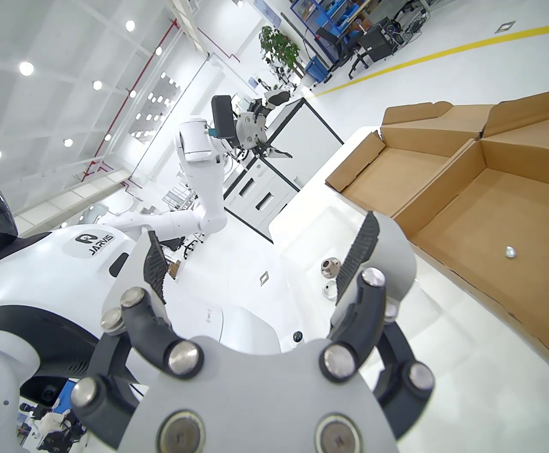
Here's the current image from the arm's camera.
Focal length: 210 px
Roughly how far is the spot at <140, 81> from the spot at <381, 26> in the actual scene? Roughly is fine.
About 558 cm apart.
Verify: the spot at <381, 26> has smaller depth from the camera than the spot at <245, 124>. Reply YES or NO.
NO
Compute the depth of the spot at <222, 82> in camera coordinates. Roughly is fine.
Close to 542 cm.
